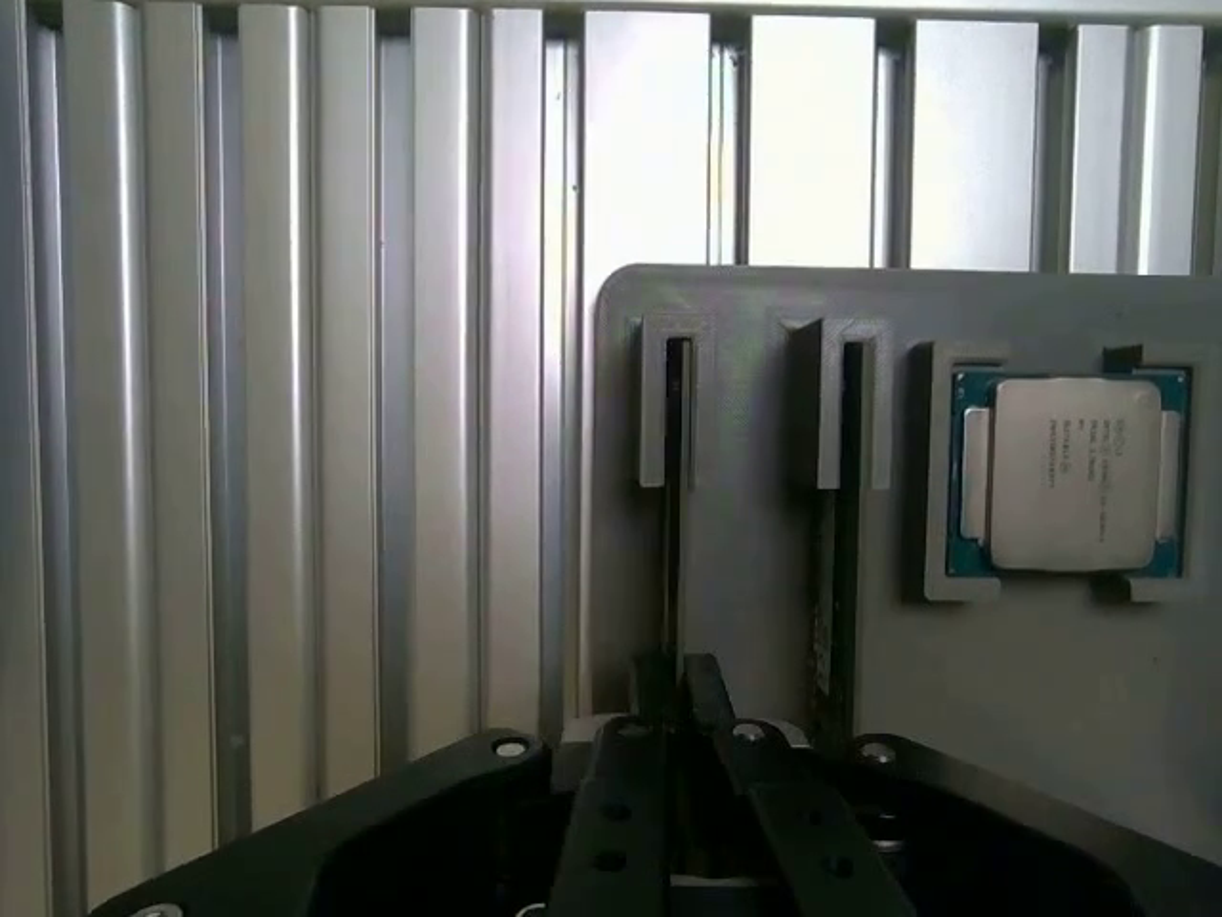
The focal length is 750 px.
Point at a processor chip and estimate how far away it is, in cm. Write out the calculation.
Location: (1075, 449)
Opposite edges: (1074, 379), (1074, 570)
Size in the image = 570 − 379 = 191 px
Real size ≈ 4.2 cm
Depth = focal length × real size ÷ size in the image = 750 × 4.2 ÷ 191 = 16.5 cm
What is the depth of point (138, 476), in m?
0.18
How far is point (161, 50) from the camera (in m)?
0.17
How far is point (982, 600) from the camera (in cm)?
16.7
